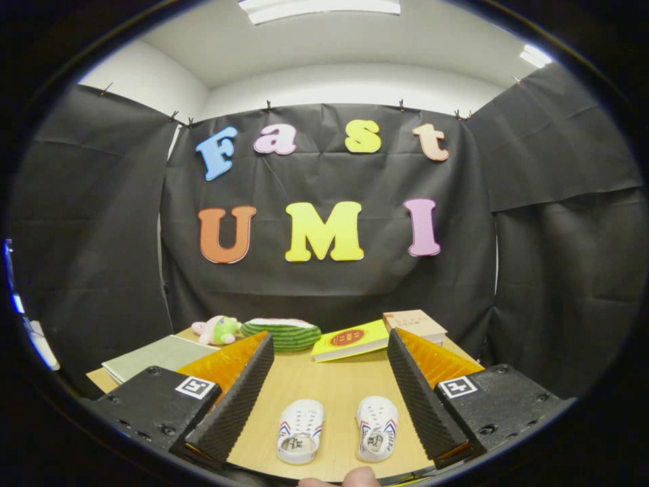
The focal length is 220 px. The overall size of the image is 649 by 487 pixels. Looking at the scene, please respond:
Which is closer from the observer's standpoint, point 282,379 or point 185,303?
point 282,379

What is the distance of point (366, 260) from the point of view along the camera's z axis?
100.1cm

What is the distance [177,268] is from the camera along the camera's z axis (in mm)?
1062

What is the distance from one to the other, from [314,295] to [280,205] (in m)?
0.522

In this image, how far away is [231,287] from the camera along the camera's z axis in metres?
1.017

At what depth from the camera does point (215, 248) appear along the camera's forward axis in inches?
41.67

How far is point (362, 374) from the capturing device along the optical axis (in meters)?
0.541

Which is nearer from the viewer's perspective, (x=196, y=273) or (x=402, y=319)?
(x=402, y=319)

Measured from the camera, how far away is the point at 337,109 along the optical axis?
1108 millimetres

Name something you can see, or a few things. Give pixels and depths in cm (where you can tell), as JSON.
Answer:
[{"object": "yellow book", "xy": [349, 339], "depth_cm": 68.2}, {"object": "thicker tan book", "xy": [416, 325], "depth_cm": 66.0}, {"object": "grey-green flat folder", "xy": [159, 356]}, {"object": "green striped watermelon-slice cushion", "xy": [282, 333], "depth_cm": 68.4}, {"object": "wooden table", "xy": [332, 382], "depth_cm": 50.5}]

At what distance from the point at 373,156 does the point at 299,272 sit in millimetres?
773

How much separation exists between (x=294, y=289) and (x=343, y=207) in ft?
1.649

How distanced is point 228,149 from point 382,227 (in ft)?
3.377

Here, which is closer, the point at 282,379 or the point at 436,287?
the point at 282,379

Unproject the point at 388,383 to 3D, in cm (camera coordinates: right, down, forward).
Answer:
(17.3, 44.0, 47.3)

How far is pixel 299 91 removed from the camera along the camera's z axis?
1.265 m

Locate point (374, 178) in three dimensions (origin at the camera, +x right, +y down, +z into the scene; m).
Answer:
(0.250, -0.374, 1.052)

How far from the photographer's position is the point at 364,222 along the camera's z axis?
1.027 metres
